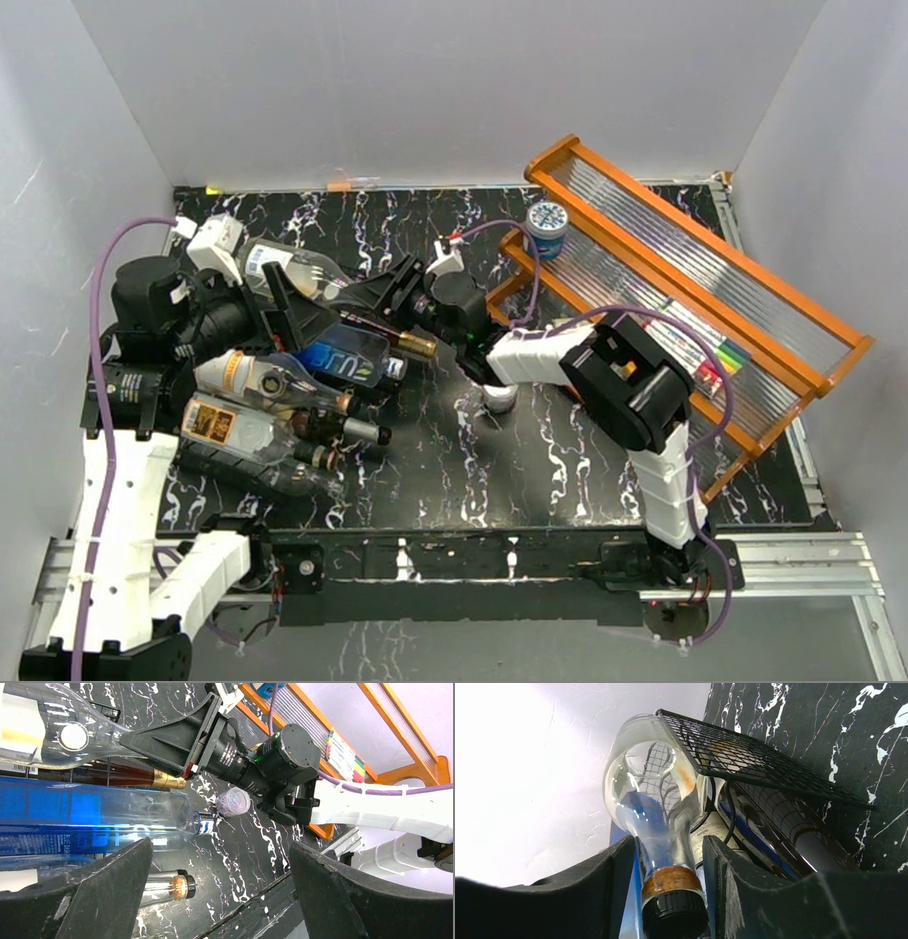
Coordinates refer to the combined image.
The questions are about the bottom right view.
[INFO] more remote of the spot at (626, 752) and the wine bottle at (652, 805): The spot at (626, 752).
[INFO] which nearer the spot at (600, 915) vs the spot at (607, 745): The spot at (600, 915).
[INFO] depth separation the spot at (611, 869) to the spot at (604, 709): 422 mm.
